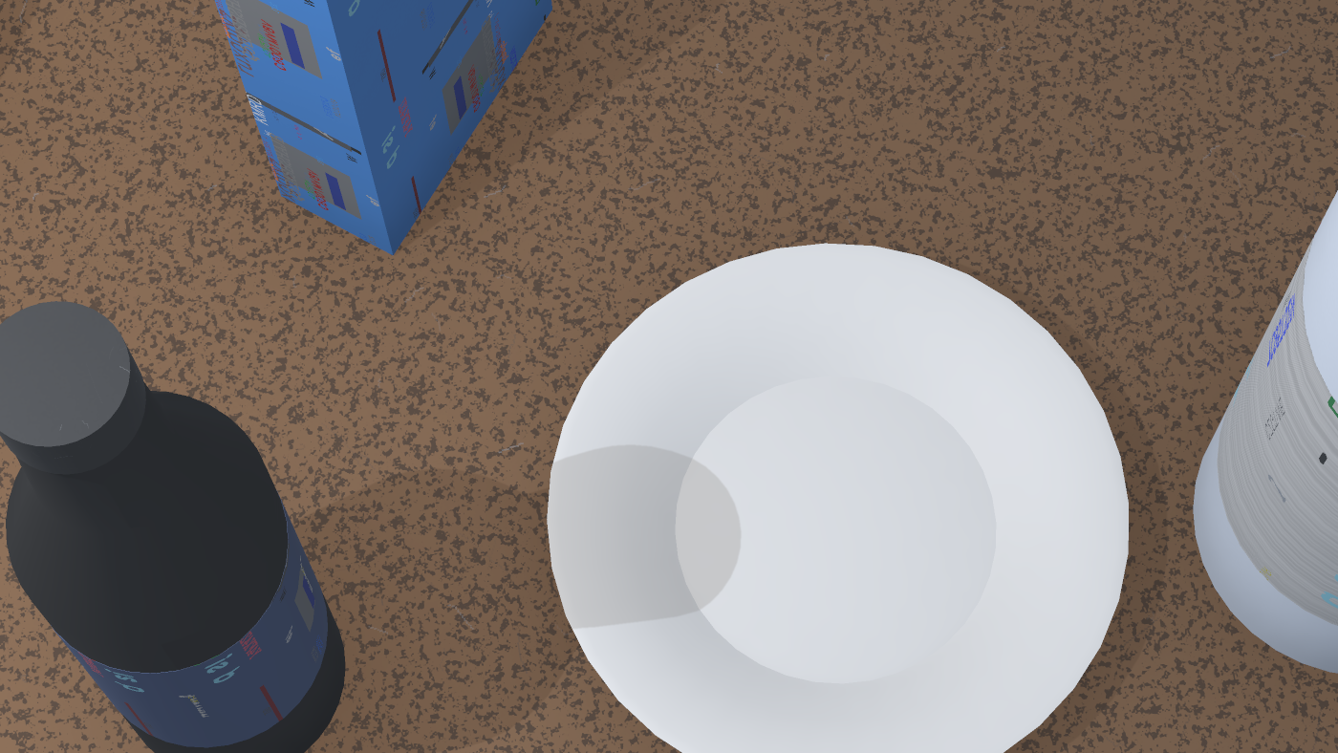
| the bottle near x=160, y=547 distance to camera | 618 mm |
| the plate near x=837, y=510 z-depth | 791 mm |
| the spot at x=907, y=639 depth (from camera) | 778 mm |
